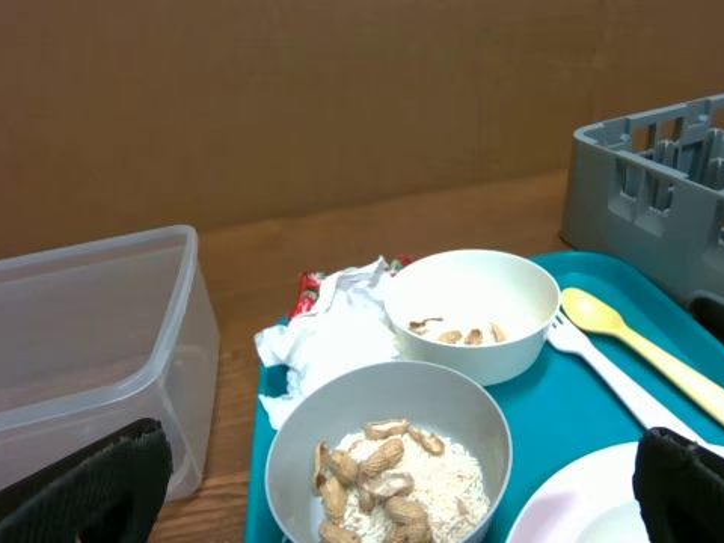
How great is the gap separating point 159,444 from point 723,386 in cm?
32.5

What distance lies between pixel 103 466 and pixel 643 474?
0.311 feet

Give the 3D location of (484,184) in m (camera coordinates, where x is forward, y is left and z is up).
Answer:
(0.611, -0.157, 0.110)

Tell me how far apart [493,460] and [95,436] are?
0.635 feet

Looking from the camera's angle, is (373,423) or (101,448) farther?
(373,423)

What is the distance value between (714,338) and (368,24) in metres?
0.441

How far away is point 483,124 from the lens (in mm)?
583

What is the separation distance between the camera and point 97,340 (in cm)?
40.4

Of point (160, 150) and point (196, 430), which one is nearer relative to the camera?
point (196, 430)

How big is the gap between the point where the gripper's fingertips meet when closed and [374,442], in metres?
0.199

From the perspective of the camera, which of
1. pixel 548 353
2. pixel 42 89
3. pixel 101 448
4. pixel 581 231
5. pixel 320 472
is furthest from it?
pixel 42 89

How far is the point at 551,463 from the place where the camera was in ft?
0.863

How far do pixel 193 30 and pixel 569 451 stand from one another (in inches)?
20.44

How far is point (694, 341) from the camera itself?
309 mm

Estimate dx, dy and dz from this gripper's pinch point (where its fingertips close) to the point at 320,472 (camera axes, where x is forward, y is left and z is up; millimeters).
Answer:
(176, 30, -77)

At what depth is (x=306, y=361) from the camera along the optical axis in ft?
1.037

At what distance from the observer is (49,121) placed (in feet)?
1.823

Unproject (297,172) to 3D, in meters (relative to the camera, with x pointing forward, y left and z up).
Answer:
(0.599, 0.075, 0.119)

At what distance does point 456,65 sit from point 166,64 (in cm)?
31.3

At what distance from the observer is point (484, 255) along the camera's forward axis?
0.374m

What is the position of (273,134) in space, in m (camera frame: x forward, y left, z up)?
(0.575, 0.100, 0.157)

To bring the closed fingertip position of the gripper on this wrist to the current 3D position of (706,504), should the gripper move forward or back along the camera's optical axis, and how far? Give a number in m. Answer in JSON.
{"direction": "back", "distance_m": 0.025}

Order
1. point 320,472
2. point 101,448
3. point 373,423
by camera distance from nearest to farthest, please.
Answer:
point 101,448 → point 320,472 → point 373,423

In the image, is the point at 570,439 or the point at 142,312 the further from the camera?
the point at 142,312

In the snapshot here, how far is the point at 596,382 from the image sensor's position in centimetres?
30.5

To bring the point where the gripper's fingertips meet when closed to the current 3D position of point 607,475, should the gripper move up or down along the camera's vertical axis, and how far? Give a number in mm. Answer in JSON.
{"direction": "down", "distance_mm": 69}

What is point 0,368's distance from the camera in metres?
0.405
